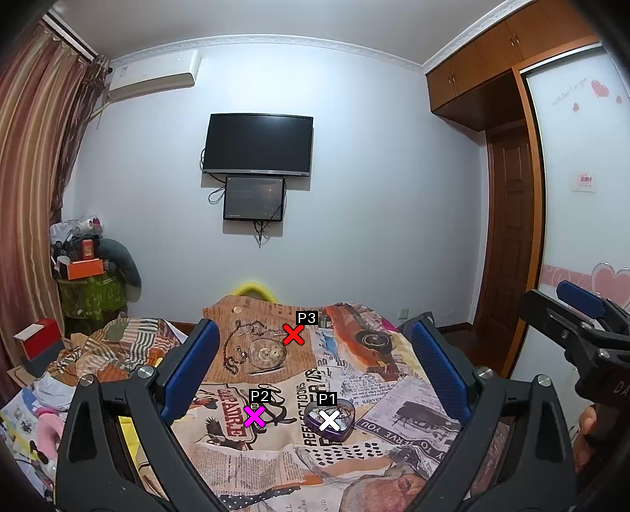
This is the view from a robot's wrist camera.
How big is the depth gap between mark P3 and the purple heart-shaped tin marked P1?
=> 45.8cm
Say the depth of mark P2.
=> 40.4cm
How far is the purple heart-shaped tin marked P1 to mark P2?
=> 15.6cm
